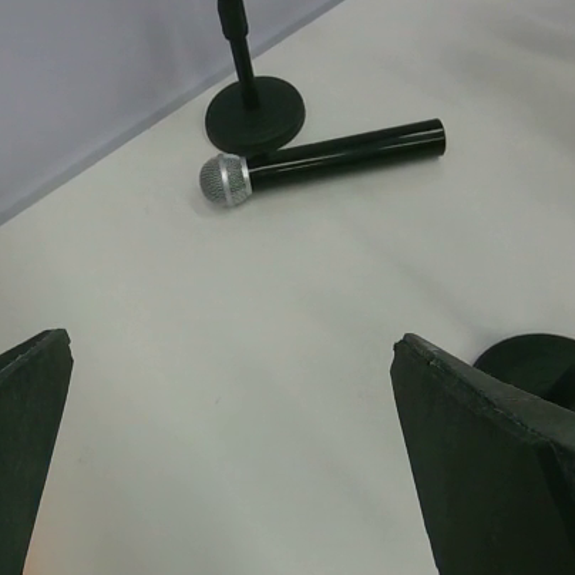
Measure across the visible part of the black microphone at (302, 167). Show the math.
Physical size ≈ 22.9 cm
Edges: (201, 184), (446, 144)
Apparent size = √((446 - 201)² + (184 - 144)²) = 248 px
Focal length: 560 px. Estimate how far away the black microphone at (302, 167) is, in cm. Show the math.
Depth = focal length · physical size / apparent size = 560 · 22.9 / 248 = 51.7 cm
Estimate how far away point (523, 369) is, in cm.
40.3
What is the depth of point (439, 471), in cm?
11.5
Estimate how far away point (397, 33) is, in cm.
63.6
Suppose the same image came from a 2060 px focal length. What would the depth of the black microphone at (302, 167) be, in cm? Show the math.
Depth = focal length · physical size / apparent size = 2060 · 22.9 / 248 = 190.2 cm
